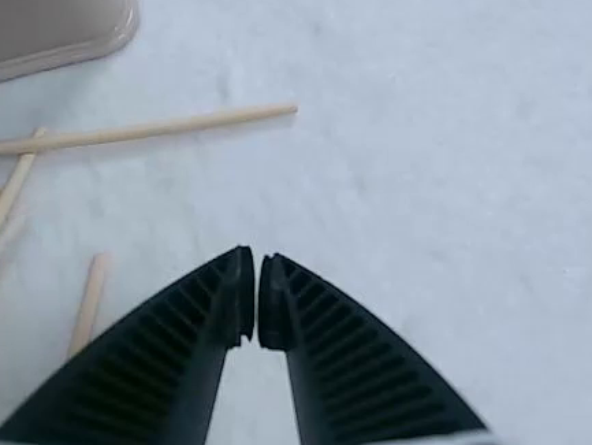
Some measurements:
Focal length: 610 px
Prompt: Can you estimate how far the point at column 153, row 262 is from the point at column 201, row 377, in inches?
Response: Roughly 4.7 inches

Prompt: What is the true 3D distance from the point at column 172, row 93 to the point at column 103, row 222, in inches?
Response: Roughly 2.3 inches

Prompt: How far away does the point at column 201, row 377 sit from the point where this was shot, in inches?
Response: Roughly 4.1 inches

